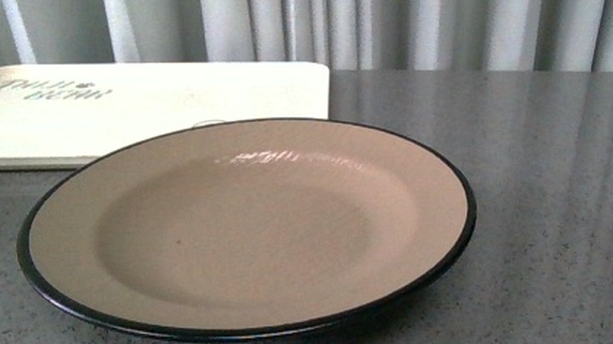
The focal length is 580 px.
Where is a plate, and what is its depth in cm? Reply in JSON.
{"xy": [275, 227], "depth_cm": 33.9}
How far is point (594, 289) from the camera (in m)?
0.320
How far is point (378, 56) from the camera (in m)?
0.713
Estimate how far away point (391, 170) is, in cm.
35.4
